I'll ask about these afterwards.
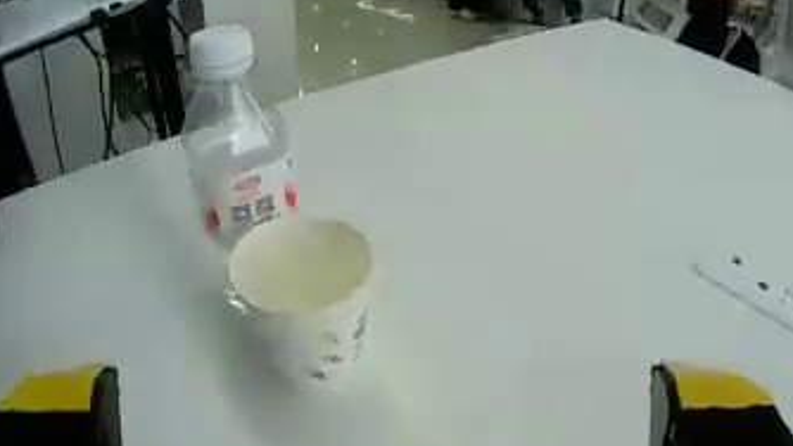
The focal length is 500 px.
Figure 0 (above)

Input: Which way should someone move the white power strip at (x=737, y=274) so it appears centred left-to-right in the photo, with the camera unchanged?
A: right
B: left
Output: B
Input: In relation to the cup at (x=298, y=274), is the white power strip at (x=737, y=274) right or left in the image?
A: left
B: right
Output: B
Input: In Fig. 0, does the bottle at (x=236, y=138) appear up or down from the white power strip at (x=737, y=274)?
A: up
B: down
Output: A
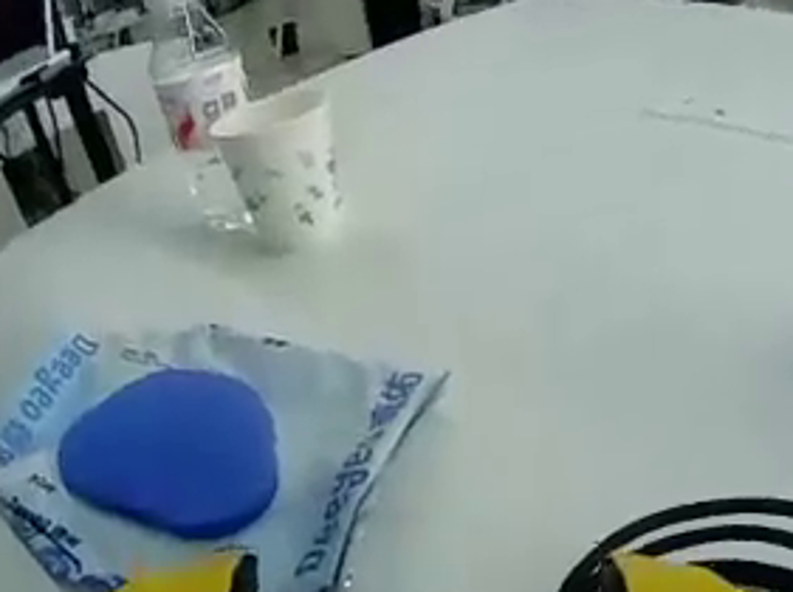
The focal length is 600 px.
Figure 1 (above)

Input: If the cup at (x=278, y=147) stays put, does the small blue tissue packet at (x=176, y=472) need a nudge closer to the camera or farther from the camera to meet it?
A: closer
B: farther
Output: B
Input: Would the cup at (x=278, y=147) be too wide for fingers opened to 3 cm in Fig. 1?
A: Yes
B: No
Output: A
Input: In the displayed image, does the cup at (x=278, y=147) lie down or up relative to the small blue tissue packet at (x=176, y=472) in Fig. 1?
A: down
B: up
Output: B
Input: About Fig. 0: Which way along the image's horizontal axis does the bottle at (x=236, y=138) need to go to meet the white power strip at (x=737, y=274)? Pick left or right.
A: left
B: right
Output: B
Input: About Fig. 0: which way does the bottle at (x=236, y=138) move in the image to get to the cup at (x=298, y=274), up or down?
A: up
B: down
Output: B
